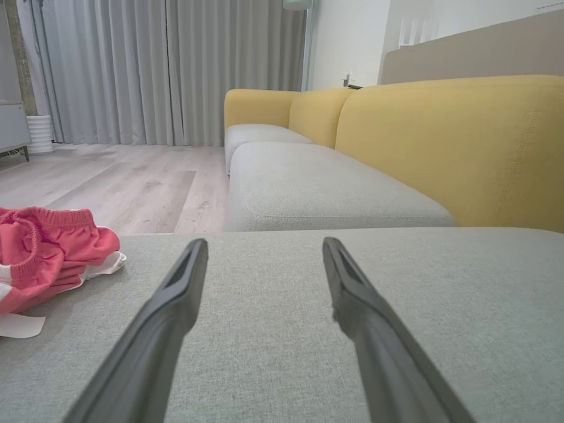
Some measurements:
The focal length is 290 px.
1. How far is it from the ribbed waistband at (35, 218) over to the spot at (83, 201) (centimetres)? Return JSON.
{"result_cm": 155.6}
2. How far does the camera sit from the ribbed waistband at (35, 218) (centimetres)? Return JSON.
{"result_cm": 27.0}
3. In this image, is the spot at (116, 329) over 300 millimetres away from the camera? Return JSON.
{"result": false}
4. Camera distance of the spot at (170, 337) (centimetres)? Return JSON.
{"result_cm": 6.9}
